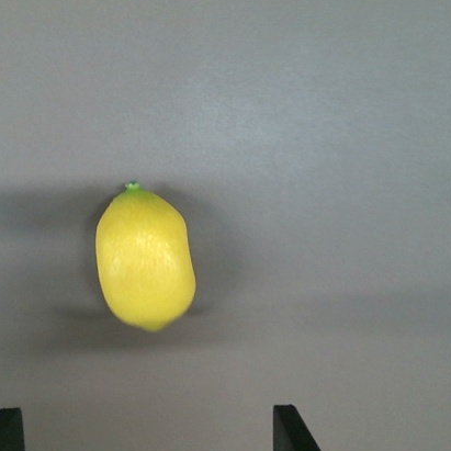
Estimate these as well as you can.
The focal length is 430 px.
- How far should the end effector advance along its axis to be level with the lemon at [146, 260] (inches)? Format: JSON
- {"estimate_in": 3.5}
